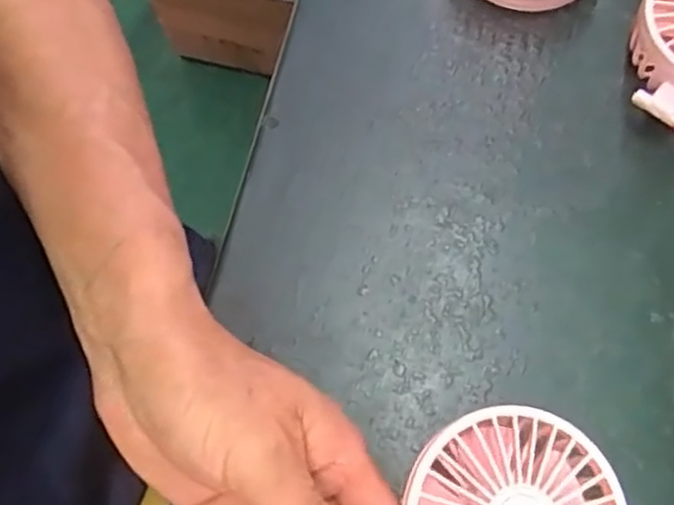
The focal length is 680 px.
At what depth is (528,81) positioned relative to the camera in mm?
375

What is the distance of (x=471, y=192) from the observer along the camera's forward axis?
0.36 m

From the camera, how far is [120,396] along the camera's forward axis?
0.28 metres

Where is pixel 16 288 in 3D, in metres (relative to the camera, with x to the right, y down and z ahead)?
(-0.139, 0.015, 0.305)

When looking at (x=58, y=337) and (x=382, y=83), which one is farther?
(x=382, y=83)

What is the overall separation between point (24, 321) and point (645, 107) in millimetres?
316

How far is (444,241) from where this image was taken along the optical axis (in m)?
0.35

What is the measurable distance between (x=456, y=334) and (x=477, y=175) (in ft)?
0.28

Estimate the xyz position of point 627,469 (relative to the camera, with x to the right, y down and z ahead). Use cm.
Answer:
(13.1, 9.7, 30.8)

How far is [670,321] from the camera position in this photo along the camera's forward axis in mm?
329

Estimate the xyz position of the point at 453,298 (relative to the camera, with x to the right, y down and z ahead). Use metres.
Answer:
(0.059, 0.022, 0.342)

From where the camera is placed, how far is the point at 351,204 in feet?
1.19

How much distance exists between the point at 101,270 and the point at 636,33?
0.30m

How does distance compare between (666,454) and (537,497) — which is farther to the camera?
(666,454)

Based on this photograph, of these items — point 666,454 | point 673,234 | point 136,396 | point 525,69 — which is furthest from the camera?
point 525,69

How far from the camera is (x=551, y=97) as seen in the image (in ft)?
1.22

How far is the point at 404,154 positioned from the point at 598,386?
15.3cm

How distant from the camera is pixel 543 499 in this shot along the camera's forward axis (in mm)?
269

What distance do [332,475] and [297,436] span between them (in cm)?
3.0

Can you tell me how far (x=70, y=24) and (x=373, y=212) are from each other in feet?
0.57

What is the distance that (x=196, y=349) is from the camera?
0.883 feet

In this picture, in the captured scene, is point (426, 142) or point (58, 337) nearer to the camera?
point (58, 337)

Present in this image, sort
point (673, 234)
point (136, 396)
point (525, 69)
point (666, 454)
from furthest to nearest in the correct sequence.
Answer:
point (525, 69) > point (673, 234) > point (666, 454) > point (136, 396)
